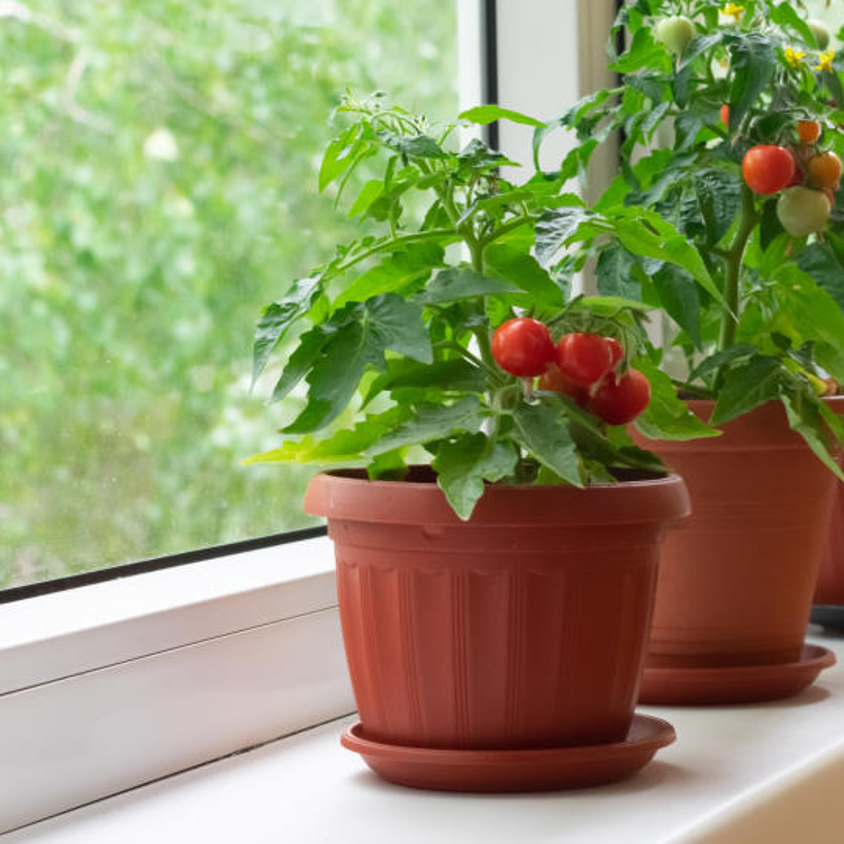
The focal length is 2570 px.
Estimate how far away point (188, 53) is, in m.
1.465
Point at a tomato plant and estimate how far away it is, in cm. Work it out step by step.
Pixel: (463, 319)
Endpoints: (319, 182), (663, 469)
Apparent size = √((663 - 319)² + (469 - 182)²) = 448 px
Physical size ≈ 21.7 cm
Depth = focal length · physical size / apparent size = 2570 · 21.7 / 448 = 124.5 cm
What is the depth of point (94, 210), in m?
1.405
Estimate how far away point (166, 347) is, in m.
1.463
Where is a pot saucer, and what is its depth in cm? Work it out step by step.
Pixel: (514, 760)
Endpoints: (343, 744), (674, 738)
Apparent size = √((674 - 343)² + (744 - 738)²) = 331 px
Physical size ≈ 15.8 cm
Depth = focal length · physical size / apparent size = 2570 · 15.8 / 331 = 122.7 cm
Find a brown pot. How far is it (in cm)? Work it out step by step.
Pixel: (496, 607)
Endpoints: (339, 607), (649, 607)
Apparent size = 649 - 339 = 310 px
Physical size ≈ 14.6 cm
Depth = focal length · physical size / apparent size = 2570 · 14.6 / 310 = 121.0 cm
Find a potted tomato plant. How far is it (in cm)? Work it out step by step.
Pixel: (479, 463)
Endpoints: (432, 125), (525, 786)
Apparent size = √((525 - 432)² + (786 - 125)²) = 668 px
Physical size ≈ 31.8 cm
Depth = focal length · physical size / apparent size = 2570 · 31.8 / 668 = 122.3 cm
